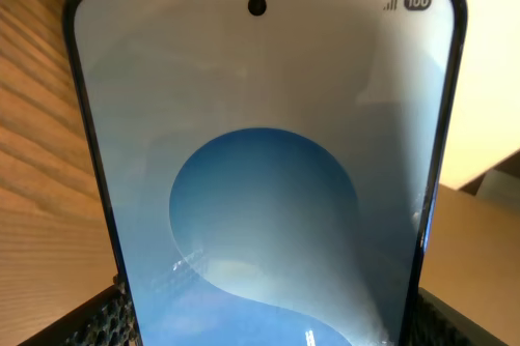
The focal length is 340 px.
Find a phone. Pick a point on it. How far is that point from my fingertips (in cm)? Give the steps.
Where the fingertips would meet: pixel (266, 305), depth ~ 9.5 cm
Phone: pixel (266, 105), depth ~ 7.1 cm
Forward = object depth - fingertip depth = 7.1 - 9.5 = -2.4 cm
Right of the fingertips ~ 0.0 cm
Down from the fingertips ~ -5.1 cm
Total distance = sqrt(forward**2 + right**2 + down**2) = sqrt((-2.4)**2 + 0.0**2 + (-5.1)**2) = 5.6 cm
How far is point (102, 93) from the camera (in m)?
0.071
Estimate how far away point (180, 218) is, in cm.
8.1
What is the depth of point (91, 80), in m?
0.070
